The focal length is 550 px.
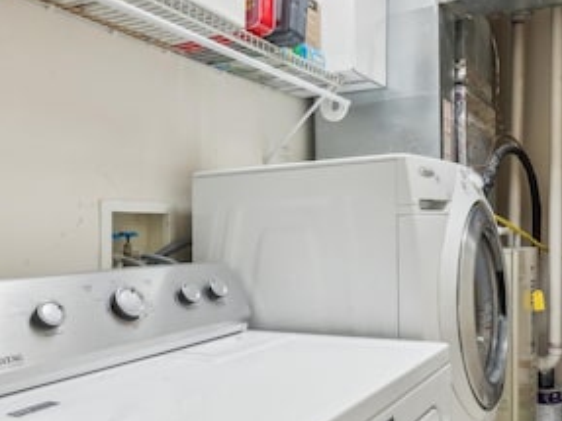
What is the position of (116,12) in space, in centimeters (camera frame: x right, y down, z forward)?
(-43, -54, 156)

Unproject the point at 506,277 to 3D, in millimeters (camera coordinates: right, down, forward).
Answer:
(855, 250, 2006)

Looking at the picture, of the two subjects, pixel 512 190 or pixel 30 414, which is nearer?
pixel 30 414

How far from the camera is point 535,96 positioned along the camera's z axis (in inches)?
119

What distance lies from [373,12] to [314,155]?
26.6 inches

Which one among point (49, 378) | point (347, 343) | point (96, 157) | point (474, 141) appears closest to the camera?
point (49, 378)

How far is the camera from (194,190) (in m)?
1.78

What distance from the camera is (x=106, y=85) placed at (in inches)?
65.3

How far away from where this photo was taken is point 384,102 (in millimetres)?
2348

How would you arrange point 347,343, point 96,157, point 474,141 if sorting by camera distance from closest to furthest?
point 347,343, point 96,157, point 474,141

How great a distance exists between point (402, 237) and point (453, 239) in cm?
20

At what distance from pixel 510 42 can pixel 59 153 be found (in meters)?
2.60

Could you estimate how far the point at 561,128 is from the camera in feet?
8.79

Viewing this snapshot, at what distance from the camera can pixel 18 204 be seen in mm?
1430

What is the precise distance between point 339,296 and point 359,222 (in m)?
0.21

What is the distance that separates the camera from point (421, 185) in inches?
57.1

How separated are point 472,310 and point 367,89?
1168 millimetres

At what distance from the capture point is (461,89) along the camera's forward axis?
235cm

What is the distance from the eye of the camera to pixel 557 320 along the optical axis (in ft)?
8.43

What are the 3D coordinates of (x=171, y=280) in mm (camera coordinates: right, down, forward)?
(-253, 168, 1370)

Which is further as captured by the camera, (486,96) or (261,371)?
(486,96)

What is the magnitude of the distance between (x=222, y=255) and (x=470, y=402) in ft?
2.69

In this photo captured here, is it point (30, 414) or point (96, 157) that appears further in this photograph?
point (96, 157)
